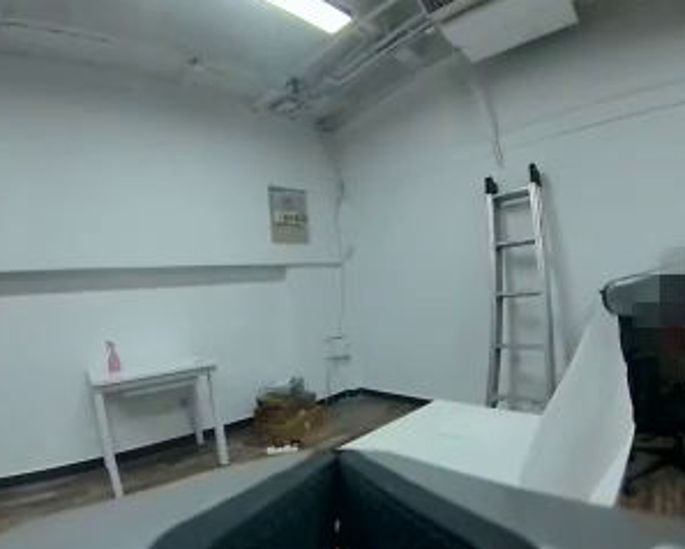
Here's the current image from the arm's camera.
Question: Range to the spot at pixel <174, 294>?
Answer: I'd say 2.319 m.

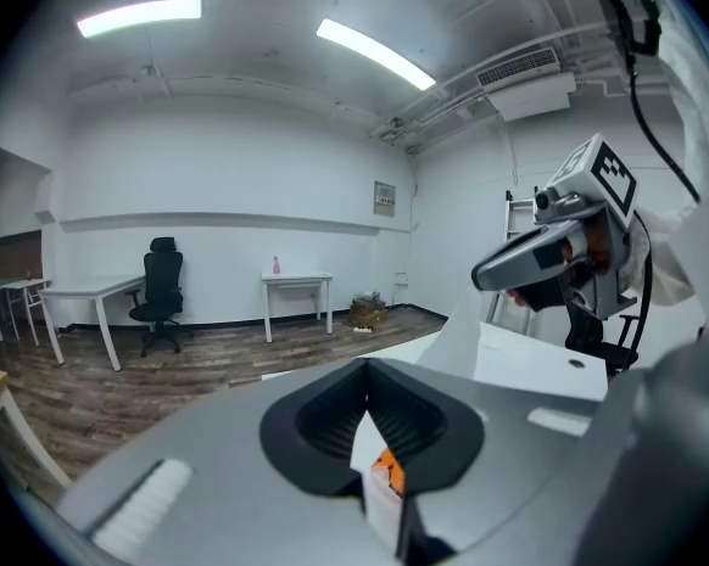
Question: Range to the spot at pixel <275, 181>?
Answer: I'd say 1.860 m.

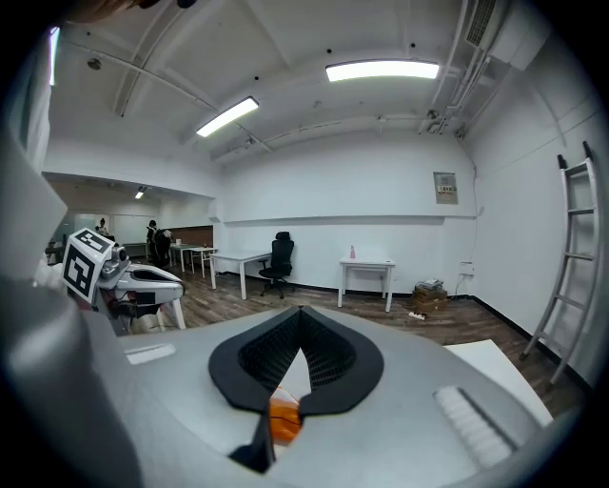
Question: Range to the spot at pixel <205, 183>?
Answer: I'd say 2.712 m.

